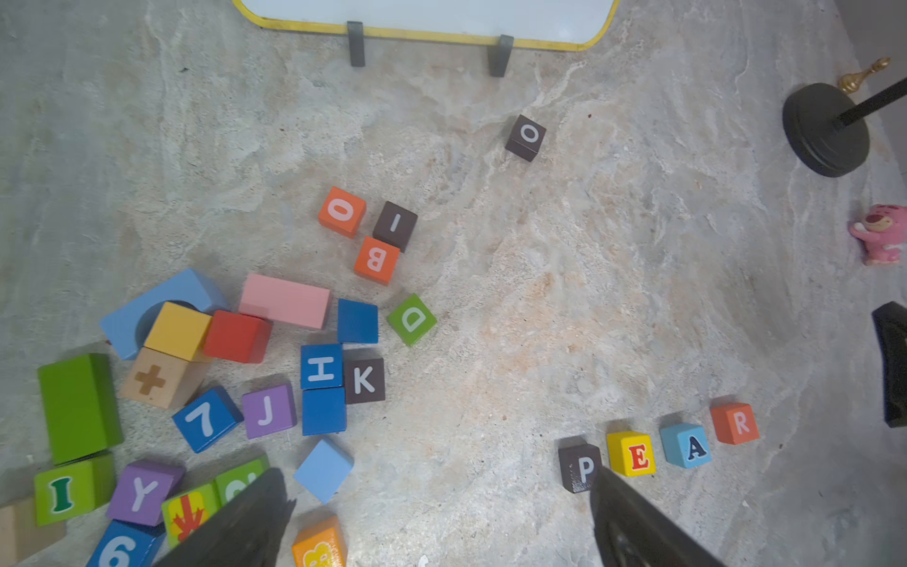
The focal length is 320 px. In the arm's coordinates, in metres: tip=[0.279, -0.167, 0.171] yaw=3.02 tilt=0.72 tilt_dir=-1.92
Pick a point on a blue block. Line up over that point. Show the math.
Blue block: at (326, 467)
Going straight down, the gripper lands at: (400, 415)
Gap right in the picture: about -0.051 m
Gap up in the picture: about -0.030 m
Picture right, in the arm's axes = (cos(yaw), sin(yaw)) = (cos(3.02), sin(3.02)) = (-0.993, 0.121)
Picture up, in the arm's axes = (-sin(yaw), cos(yaw)) = (-0.121, -0.993)
Move = gap right * picture right + gap up * picture up = -0.051 * (-0.993, 0.121) + (-0.030) * (-0.121, -0.993) = (0.054, 0.024) m
Goal = tip + move = (0.279, -0.167) + (0.054, 0.024) = (0.333, -0.143) m
Distance to move = sqrt(0.054^2 + 0.024^2) = 0.059 m
Lined up to begin with (within 0.02 m)? 0.059 >= 0.02, so no
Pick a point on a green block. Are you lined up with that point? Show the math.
Green block: at (77, 386)
Going straight down, the gripper lands at: (400, 415)
Gap right in the picture: about -0.207 m
Gap up in the picture: about 0.022 m
Picture right, in the arm's axes = (cos(yaw), sin(yaw)) = (cos(3.02), sin(3.02)) = (-0.993, 0.121)
Picture up, in the arm's axes = (-sin(yaw), cos(yaw)) = (-0.121, -0.993)
Move = gap right * picture right + gap up * picture up = -0.207 * (-0.993, 0.121) + 0.022 * (-0.121, -0.993) = (0.203, -0.047) m
Goal = tip + move = (0.279, -0.167) + (0.203, -0.047) = (0.482, -0.214) m
Distance to move = sqrt(0.203^2 + (-0.047)^2) = 0.208 m
Lined up (within 0.02 m)? 0.208 >= 0.02, so no
